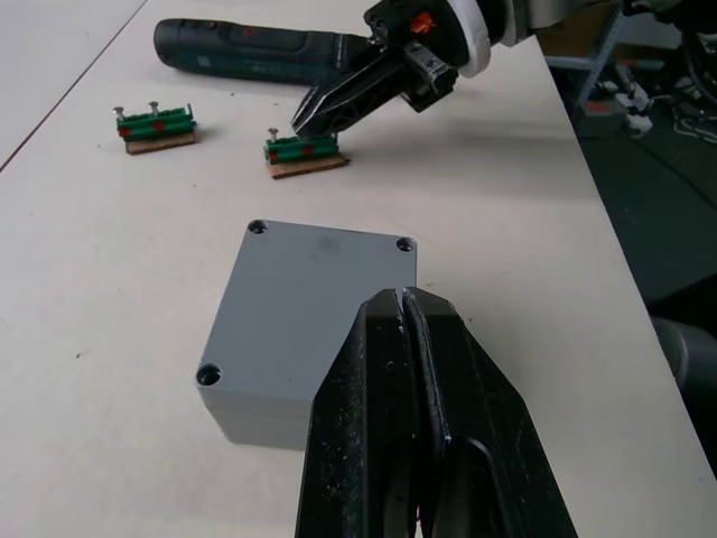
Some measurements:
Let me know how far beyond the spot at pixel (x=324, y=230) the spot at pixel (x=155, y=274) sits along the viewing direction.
Roughly 4.4 centimetres.
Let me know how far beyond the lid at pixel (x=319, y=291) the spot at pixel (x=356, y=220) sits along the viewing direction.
Roughly 9.4 centimetres.
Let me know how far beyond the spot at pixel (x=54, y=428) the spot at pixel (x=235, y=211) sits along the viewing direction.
Roughly 8.0 centimetres.
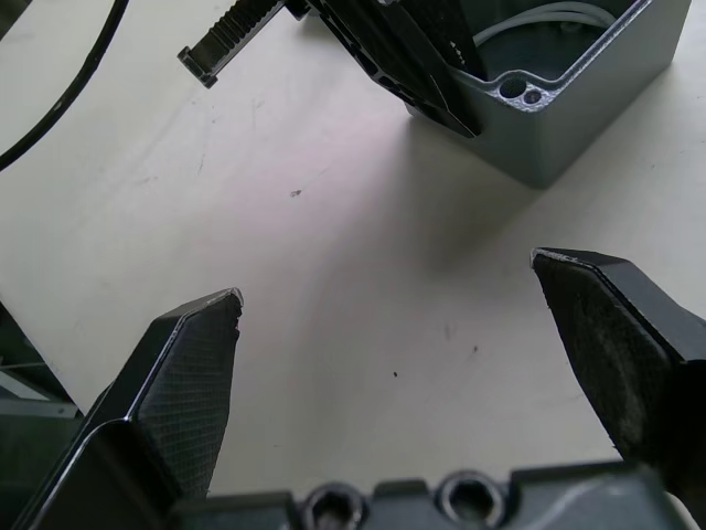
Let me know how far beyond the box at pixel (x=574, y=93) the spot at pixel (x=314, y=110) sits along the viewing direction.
Roughly 10.0 centimetres.
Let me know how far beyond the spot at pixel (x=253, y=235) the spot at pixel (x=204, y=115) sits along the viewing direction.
Roughly 6.1 centimetres.
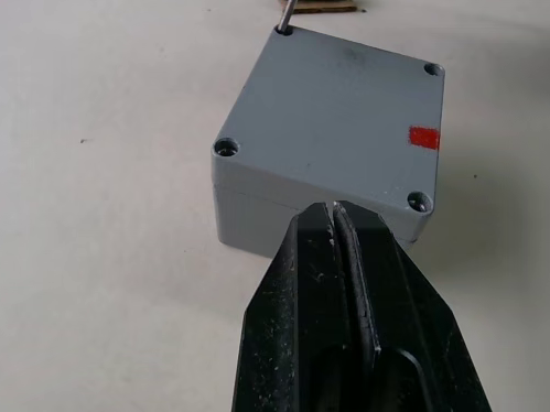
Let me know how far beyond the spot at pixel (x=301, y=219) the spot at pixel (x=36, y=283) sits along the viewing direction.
Roughly 7.9 centimetres.
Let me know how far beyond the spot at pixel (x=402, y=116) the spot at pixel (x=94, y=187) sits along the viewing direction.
Roughly 3.9 centimetres.
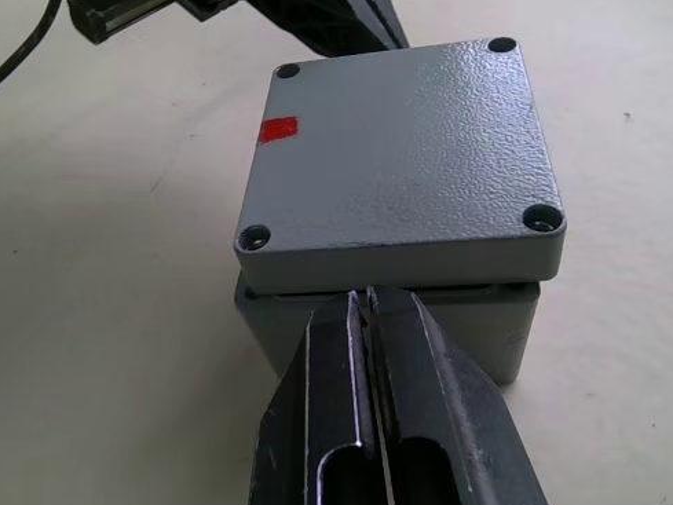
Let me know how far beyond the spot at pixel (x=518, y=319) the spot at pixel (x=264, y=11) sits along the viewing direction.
Roughly 5.4 centimetres.
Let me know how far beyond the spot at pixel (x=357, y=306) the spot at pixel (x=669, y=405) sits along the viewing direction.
Roughly 4.9 centimetres.
